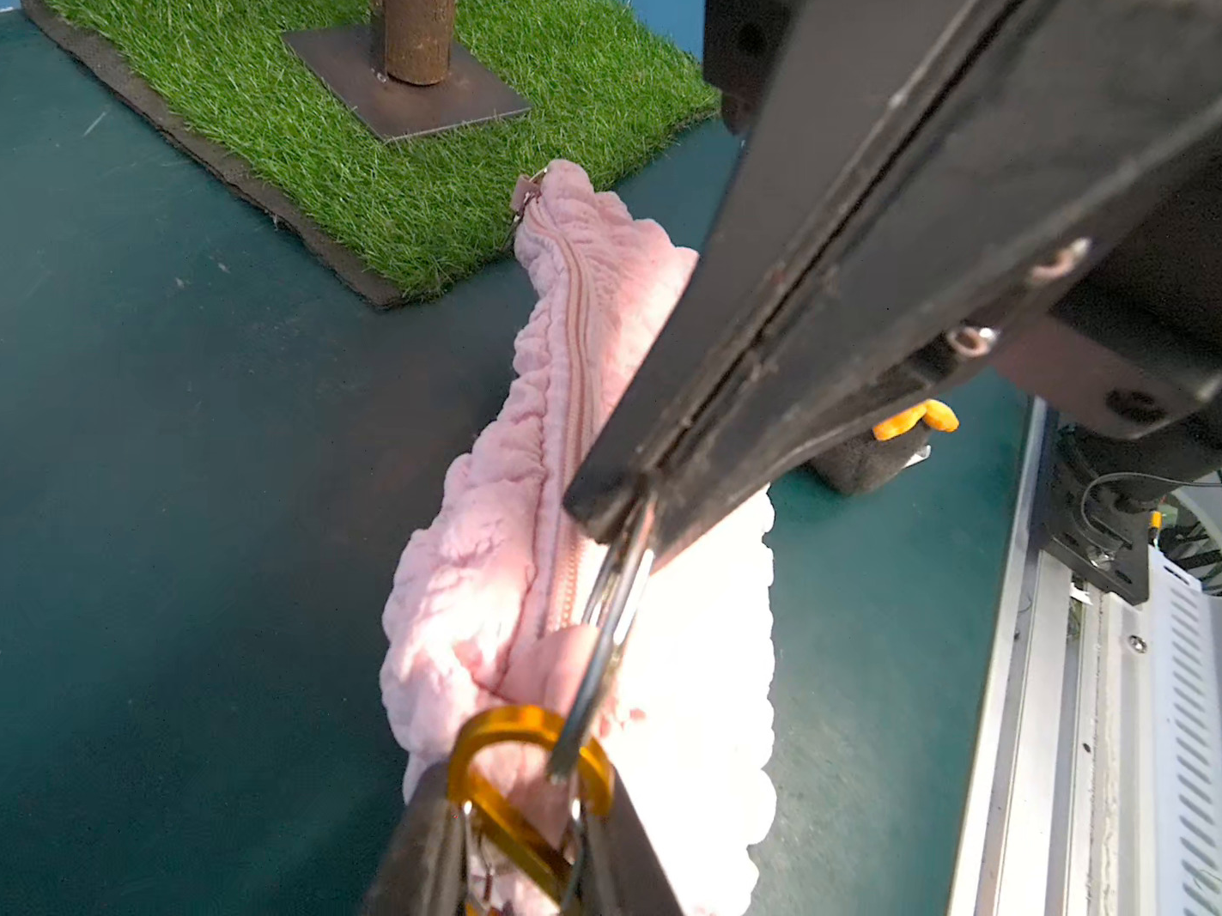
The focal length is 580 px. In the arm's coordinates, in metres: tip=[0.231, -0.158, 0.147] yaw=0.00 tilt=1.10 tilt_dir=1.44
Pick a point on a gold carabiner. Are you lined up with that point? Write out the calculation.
Gold carabiner: at (525, 724)
Spot straight below the gripper: (531, 763)
Offset right in the image ≈ -0.004 m
Offset up in the image ≈ 0.002 m
Image right, in the arm's axes = (cos(yaw), sin(yaw)) = (cos(0.00), sin(0.00)) = (1.000, 0.000)
Image up, in the arm's axes = (-sin(yaw), cos(yaw)) = (0.000, 1.000)
Move = offset right × image right + offset up × image up = -0.004 × (1.000, 0.000) + 0.002 × (0.000, 1.000) = (-0.004, 0.002) m
New position = tip + move = (0.231, -0.158) + (-0.004, 0.002) = (0.227, -0.156) m
Length of the move = √((-0.004)² + 0.002²) = 0.004 m
Lined up (within 0.02 m)? 0.004 < 0.02, so yes
